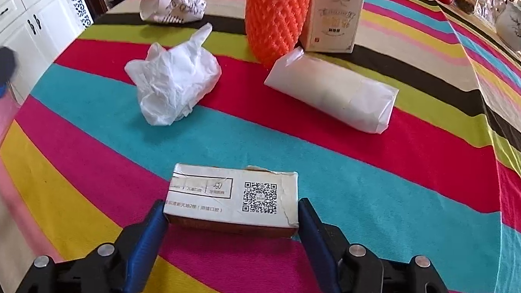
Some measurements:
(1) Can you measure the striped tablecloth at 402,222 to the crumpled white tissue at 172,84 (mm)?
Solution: approximately 172 millimetres
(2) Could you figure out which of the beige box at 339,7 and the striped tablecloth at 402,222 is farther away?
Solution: the beige box
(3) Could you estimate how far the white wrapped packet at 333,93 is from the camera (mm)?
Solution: approximately 147 millimetres
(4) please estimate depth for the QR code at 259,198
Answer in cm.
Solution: approximately 11.3 centimetres
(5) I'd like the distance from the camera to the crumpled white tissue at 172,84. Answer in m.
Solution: approximately 0.148 metres
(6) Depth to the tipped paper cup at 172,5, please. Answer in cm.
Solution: approximately 24.7 centimetres
